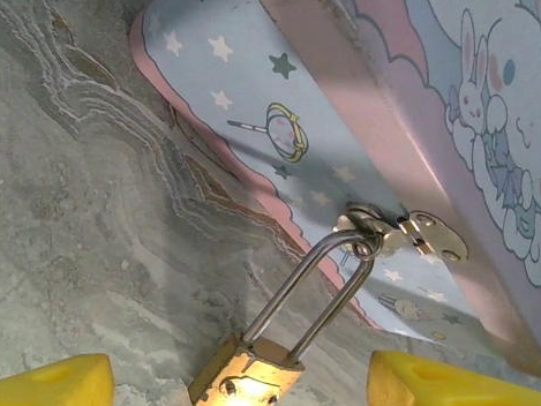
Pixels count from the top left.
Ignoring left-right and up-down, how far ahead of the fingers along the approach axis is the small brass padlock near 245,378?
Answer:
Around 34 mm forward.
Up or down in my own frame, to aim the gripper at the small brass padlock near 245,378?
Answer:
It's down in the gripper's frame.
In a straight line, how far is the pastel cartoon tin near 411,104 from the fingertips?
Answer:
The pastel cartoon tin near 411,104 is 66 mm away.
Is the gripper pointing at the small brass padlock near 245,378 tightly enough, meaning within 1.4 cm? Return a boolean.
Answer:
false
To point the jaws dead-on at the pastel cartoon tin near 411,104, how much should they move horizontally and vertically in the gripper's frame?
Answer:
Move 35 mm right and 51 mm up.
